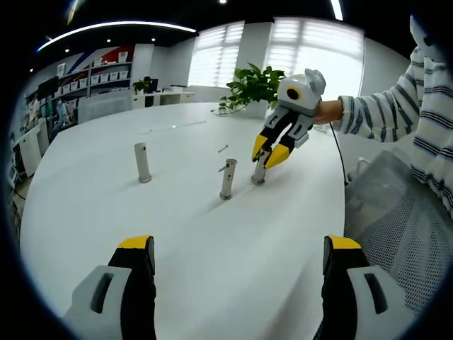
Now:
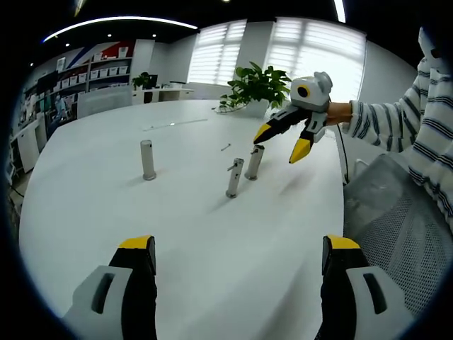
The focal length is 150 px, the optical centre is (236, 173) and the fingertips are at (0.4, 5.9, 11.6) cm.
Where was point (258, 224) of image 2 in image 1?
[254, 226]
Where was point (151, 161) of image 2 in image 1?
[145, 164]
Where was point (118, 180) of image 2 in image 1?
[115, 183]
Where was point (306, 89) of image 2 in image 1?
[297, 91]
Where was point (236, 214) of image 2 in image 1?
[233, 216]
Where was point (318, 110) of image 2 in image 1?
[309, 113]
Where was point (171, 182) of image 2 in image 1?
[167, 184]
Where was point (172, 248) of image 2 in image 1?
[170, 251]
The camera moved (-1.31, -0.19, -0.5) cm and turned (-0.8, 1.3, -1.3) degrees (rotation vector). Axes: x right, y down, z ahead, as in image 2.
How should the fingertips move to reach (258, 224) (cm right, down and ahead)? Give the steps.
Same point in image 1: (254, 226)
Lens distortion: small
With the camera's turn undone = (254, 226) rotated by (0.8, -1.3, 1.3) degrees = (249, 224)
Shift in x = 249 - 258 = -9 px, too small to triangulate
Estimated depth ≈ 19.4 cm
Right of the camera ≈ 3.1 cm
Down from the camera ≈ 7.1 cm
Offset = (right, down, depth) - fingertips = (3.1, 7.1, 19.4) - (0.4, 5.9, 11.6) = (2.7, 1.2, 7.8) cm
Between the fingers? no
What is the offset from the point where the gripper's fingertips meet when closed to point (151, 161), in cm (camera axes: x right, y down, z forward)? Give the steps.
Same point in image 1: (145, 164)
Lens distortion: too large to triangulate
Estimated depth ≈ 21.2 cm
Right of the camera ≈ -13.6 cm
Down from the camera ≈ -1.9 cm
Offset = (right, down, depth) - fingertips = (-13.6, -1.9, 21.2) - (0.4, 5.9, 11.6) = (-14.0, -7.8, 9.6) cm
Between the fingers? no
